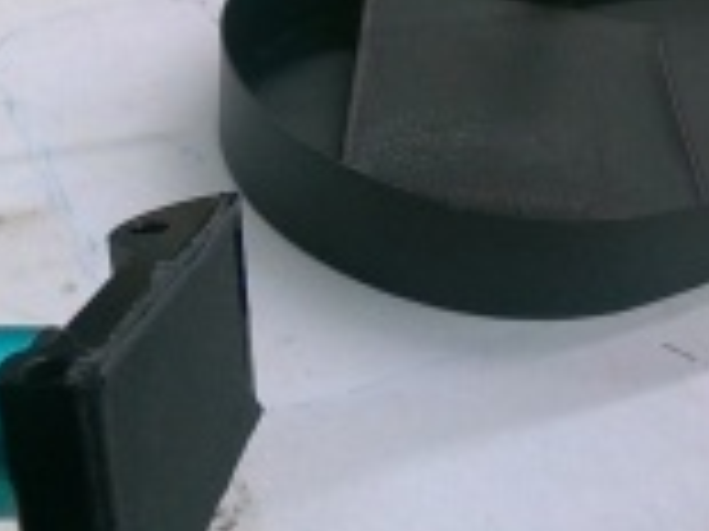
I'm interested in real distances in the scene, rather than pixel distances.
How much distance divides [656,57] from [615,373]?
13.1 cm

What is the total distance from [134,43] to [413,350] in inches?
5.83

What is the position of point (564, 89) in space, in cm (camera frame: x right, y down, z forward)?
(6.2, -5.2, 28.6)

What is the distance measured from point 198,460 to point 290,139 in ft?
0.46

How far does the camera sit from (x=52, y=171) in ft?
0.85

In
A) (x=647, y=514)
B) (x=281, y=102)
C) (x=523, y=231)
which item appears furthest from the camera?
(x=281, y=102)

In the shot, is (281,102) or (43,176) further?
(281,102)

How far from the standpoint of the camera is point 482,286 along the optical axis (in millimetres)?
225

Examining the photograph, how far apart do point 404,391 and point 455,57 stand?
11.8cm

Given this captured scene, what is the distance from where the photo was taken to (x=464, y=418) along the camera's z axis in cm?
20.7

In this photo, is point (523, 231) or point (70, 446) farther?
point (523, 231)

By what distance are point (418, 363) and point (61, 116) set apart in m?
0.13

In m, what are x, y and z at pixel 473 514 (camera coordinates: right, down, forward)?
(0.023, 0.047, 0.188)

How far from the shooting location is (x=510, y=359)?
0.724ft

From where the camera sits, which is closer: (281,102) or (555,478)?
(555,478)

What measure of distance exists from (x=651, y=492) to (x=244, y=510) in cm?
8.0

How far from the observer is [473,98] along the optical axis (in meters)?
0.28

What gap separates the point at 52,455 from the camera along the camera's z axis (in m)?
0.08

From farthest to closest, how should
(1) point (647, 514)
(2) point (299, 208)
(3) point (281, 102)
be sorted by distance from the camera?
(3) point (281, 102) > (2) point (299, 208) > (1) point (647, 514)

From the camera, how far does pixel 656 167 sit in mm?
267

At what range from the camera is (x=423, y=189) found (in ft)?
0.81

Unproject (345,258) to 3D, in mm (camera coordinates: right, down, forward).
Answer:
(-1, -2, 234)

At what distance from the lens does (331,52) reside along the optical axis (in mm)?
310
